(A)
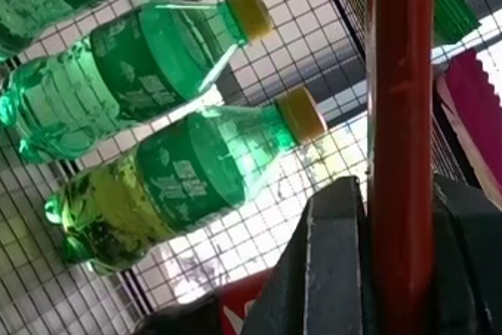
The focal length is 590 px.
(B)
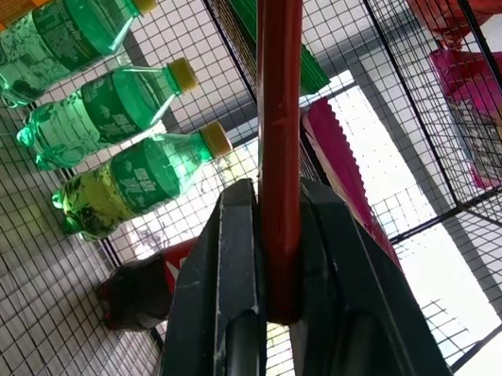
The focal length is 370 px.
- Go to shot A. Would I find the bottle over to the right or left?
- left
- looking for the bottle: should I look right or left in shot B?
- left
